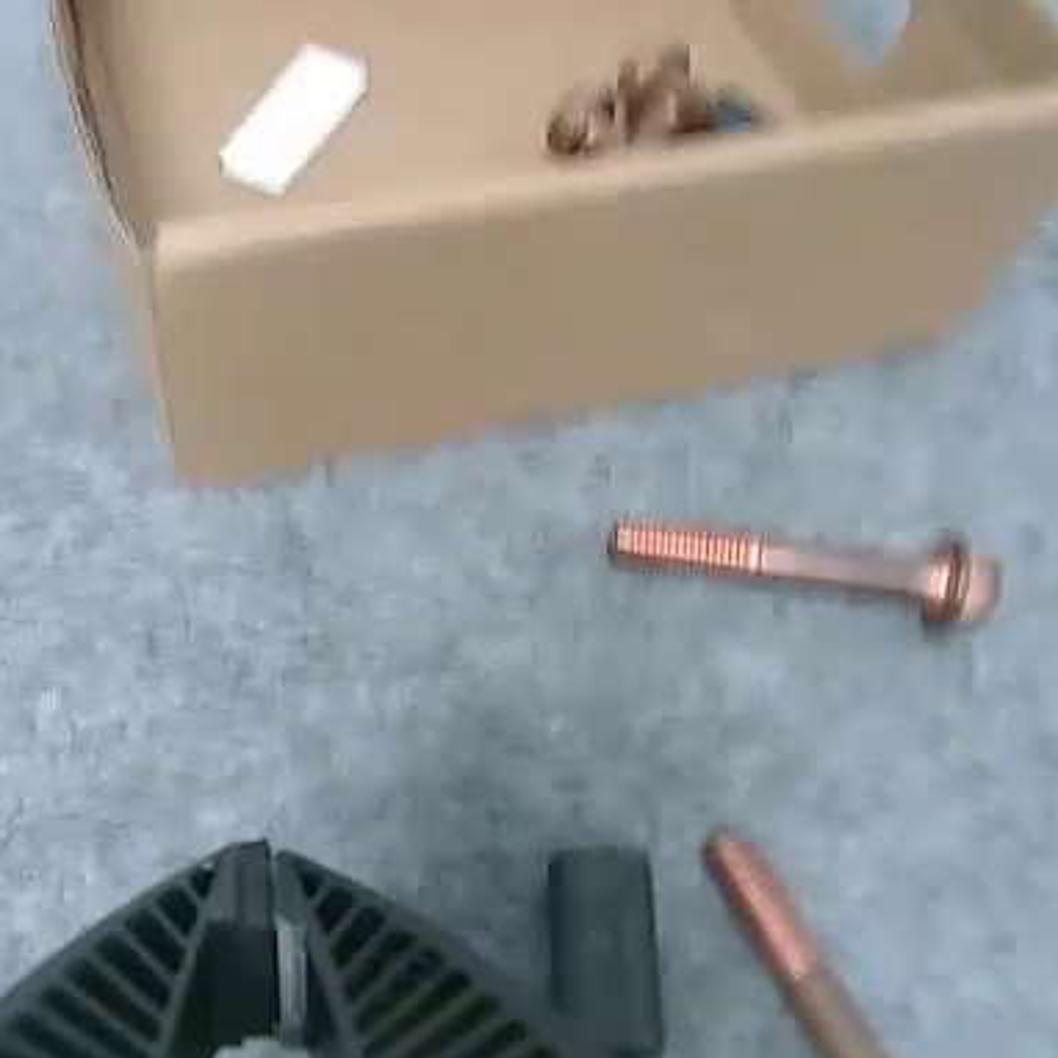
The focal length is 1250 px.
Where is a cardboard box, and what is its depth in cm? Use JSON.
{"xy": [447, 278], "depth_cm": 22.9}
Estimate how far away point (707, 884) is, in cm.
22.8
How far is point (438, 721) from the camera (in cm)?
24.2
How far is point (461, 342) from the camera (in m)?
0.25
